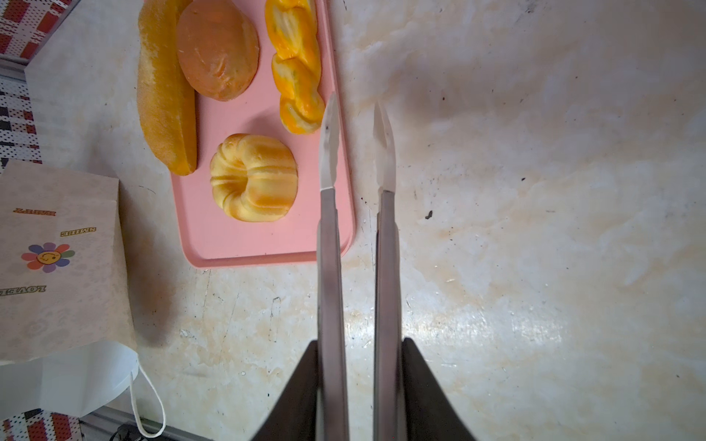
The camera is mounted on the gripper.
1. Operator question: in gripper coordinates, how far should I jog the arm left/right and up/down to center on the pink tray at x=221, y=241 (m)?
Left by 0.18 metres, down by 0.09 metres.
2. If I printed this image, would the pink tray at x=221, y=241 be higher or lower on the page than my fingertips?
Higher.
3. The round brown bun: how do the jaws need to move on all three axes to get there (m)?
Left by 0.13 metres, up by 0.13 metres, forward by 0.22 metres.
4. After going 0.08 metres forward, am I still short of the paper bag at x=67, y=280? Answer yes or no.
Yes.
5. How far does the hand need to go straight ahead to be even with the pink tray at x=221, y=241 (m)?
0.22 metres.
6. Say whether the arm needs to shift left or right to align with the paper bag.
Left.
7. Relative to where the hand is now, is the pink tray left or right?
Left.
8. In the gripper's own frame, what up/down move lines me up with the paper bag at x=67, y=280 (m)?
Down by 0.11 metres.
